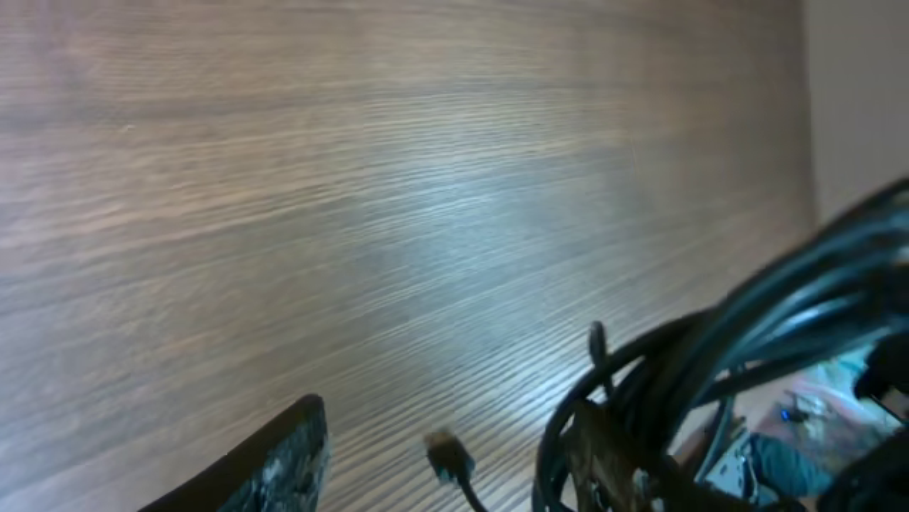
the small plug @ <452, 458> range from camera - 30.2 centimeters
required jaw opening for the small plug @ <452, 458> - 2.4 centimeters
